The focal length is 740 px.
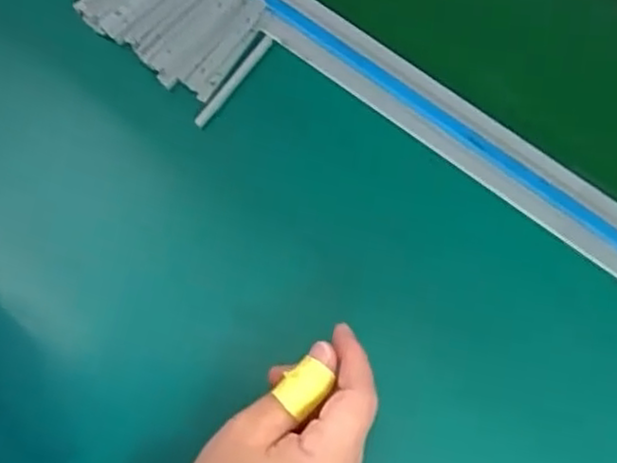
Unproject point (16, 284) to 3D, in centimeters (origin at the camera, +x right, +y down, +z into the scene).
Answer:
(-16.9, 3.0, 42.8)

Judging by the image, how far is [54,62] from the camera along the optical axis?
1.499ft

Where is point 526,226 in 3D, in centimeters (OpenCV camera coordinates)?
(13.0, -0.3, 43.7)

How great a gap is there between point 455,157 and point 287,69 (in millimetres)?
117

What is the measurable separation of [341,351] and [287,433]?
46 millimetres

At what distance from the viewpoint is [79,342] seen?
42.1 cm

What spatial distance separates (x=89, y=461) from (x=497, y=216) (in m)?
0.267

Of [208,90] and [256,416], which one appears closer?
[256,416]

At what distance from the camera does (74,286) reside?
43.1cm

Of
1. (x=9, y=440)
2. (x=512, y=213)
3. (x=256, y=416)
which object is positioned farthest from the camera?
(x=512, y=213)

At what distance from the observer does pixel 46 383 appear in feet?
1.343

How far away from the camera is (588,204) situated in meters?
0.441

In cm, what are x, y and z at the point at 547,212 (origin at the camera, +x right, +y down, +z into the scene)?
(14.3, -1.2, 43.9)

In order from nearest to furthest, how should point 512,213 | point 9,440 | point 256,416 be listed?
1. point 256,416
2. point 9,440
3. point 512,213

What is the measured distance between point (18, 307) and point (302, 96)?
0.209m

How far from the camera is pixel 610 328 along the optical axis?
41.8cm

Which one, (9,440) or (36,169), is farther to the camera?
(36,169)

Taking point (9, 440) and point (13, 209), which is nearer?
point (9, 440)

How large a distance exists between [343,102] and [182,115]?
0.323 ft

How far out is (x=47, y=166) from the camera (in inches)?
17.46

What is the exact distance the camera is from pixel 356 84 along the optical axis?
459 mm

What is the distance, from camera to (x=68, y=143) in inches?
17.55

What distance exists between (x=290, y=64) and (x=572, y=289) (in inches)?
8.55
